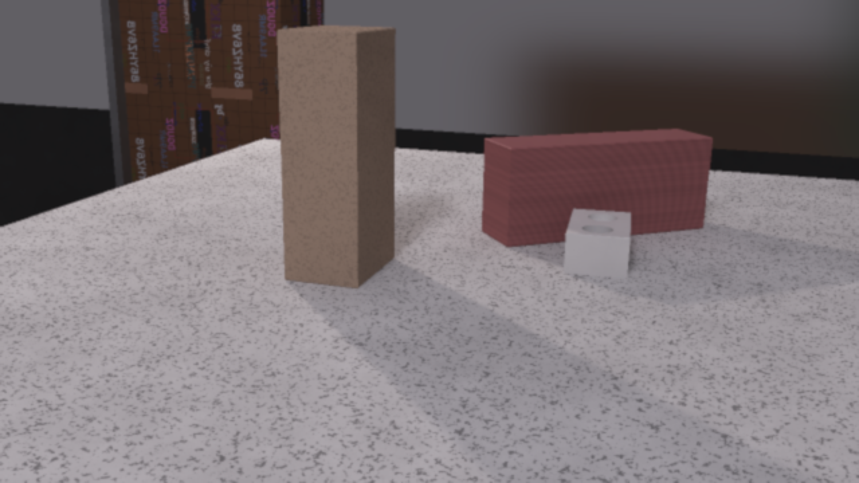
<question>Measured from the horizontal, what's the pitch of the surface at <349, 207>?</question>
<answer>Roughly 90 deg.</answer>
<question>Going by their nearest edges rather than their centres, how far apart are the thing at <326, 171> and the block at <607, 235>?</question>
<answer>Roughly 11 centimetres.</answer>
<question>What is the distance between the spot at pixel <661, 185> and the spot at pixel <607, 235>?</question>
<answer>Roughly 12 centimetres.</answer>
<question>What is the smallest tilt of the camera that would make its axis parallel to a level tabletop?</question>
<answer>Roughly 16 deg.</answer>
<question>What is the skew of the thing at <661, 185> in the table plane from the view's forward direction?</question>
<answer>Roughly 69 deg.</answer>
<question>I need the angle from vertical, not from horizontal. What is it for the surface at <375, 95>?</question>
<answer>Roughly 0 deg.</answer>
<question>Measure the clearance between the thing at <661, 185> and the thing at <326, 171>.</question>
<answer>Roughly 8 centimetres.</answer>
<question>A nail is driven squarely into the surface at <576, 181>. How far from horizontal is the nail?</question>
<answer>Roughly 0 deg.</answer>
